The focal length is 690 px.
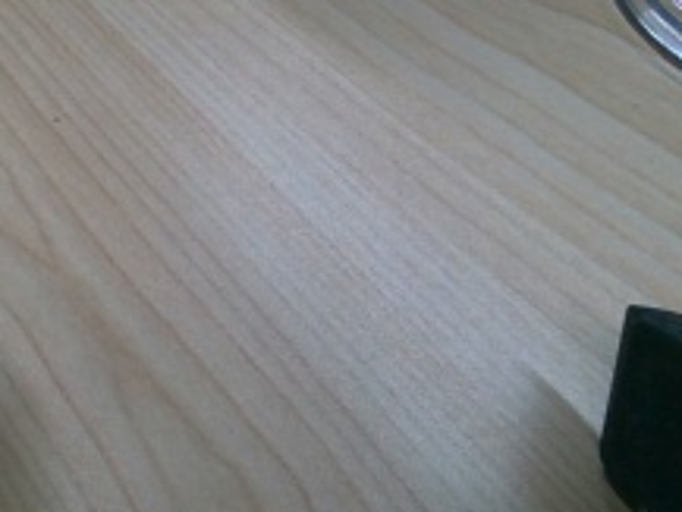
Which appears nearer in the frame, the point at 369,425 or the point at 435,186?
the point at 369,425

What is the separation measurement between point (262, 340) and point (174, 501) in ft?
0.088

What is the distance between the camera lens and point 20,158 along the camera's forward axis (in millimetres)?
112

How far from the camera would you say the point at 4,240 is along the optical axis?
0.342ft

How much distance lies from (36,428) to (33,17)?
84 millimetres

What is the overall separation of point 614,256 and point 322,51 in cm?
6.3

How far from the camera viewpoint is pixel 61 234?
0.349 ft

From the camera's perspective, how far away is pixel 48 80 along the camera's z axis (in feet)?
0.398

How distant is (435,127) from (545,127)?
0.065ft

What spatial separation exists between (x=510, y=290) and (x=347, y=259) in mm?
26

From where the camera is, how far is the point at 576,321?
114 mm

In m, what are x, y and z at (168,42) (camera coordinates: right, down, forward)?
(-0.034, -0.042, 0.130)

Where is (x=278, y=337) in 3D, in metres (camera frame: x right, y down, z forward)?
(-0.010, 0.012, 0.104)

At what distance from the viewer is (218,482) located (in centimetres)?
9.2

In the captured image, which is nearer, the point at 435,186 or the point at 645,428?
the point at 645,428

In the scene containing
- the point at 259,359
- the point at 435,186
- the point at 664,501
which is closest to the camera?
the point at 664,501

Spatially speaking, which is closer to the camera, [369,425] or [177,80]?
[369,425]

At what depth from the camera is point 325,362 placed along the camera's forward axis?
10.3 centimetres

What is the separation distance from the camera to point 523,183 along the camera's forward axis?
12.5 cm

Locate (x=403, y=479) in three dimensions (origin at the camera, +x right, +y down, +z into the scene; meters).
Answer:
(0.008, 0.031, 0.097)

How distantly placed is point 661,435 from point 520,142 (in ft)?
0.206

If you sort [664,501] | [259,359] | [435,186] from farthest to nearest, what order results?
1. [435,186]
2. [259,359]
3. [664,501]

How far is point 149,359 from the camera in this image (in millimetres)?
99
